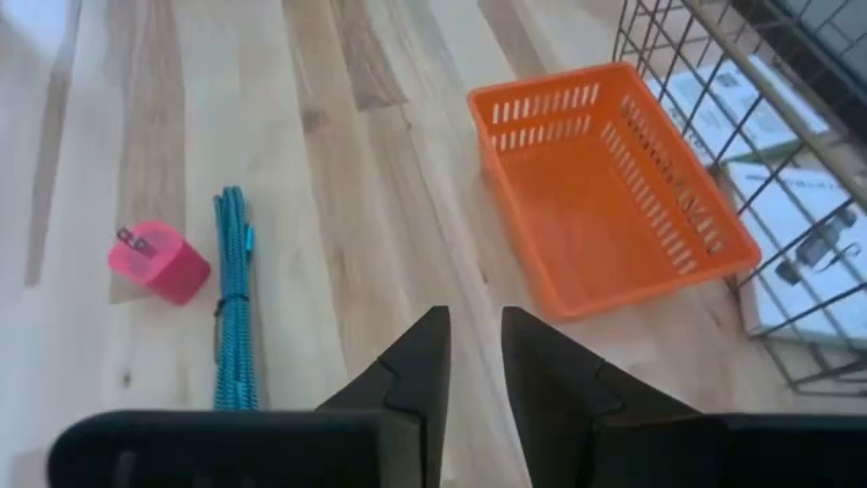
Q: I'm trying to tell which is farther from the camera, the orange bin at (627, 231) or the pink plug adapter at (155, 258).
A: the orange bin
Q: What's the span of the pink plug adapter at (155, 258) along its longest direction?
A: 5 centimeters
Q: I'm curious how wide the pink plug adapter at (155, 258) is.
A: 3 centimeters
